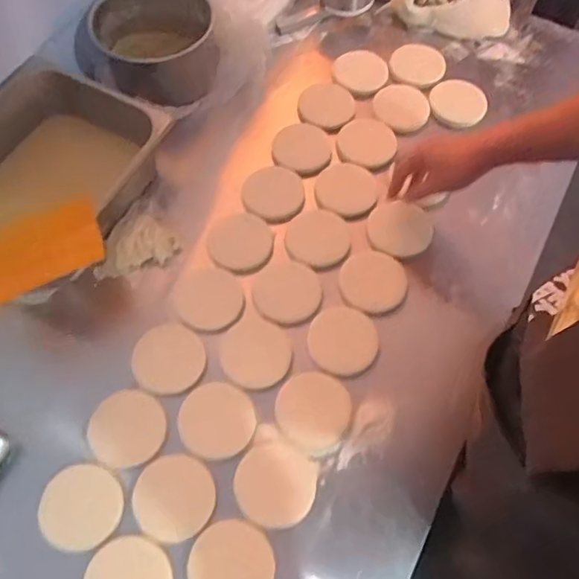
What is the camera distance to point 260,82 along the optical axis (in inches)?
36.79

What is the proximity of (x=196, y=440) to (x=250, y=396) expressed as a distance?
8.8 centimetres

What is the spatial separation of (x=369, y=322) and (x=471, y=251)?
199mm

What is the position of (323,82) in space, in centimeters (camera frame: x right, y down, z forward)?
(5.9, -36.3, 92.4)

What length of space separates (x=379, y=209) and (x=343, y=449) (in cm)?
36.8

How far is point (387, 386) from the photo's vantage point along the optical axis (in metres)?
0.708

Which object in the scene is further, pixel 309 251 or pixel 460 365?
pixel 309 251

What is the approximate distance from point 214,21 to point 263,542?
2.504ft

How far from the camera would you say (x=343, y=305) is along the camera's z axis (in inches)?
29.08

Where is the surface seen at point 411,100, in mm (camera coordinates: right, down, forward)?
(213, -328, 918)

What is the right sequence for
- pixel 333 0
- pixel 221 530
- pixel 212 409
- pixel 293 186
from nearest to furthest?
pixel 221 530 < pixel 212 409 < pixel 293 186 < pixel 333 0

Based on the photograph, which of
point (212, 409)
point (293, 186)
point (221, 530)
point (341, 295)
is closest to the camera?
point (221, 530)

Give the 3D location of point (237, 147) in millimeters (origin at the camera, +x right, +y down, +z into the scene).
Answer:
(-86, -233, 868)

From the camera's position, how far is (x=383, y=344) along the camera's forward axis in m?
0.730

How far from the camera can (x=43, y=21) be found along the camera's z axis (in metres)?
0.993

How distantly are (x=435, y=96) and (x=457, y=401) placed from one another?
533 millimetres

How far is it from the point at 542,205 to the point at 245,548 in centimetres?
65.2

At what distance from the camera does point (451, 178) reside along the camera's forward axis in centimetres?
67.7

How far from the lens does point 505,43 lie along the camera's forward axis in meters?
0.989

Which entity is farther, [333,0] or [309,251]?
[333,0]

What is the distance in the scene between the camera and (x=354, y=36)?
3.234ft

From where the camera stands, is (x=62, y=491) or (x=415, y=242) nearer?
(x=62, y=491)

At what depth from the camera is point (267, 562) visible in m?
0.602
